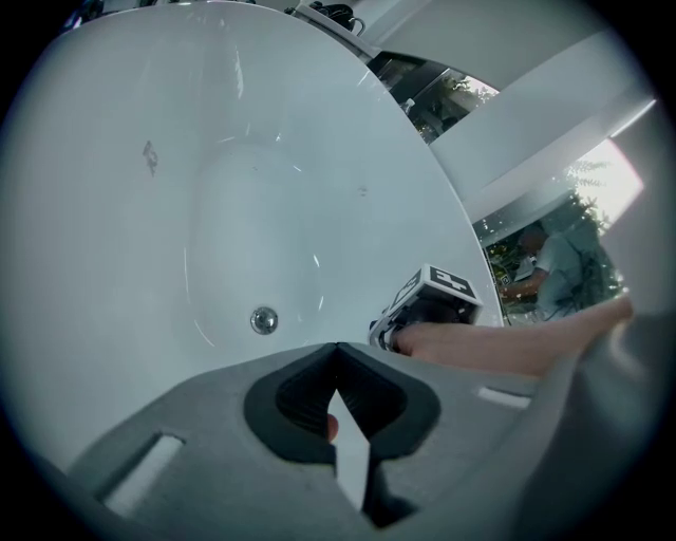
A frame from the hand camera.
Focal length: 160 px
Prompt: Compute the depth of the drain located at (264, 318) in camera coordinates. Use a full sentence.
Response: Along the camera's viewing axis, the drain located at (264, 318) is 37.8 centimetres out.

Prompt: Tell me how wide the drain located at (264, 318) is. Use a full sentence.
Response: The breadth of the drain located at (264, 318) is about 6.7 centimetres.

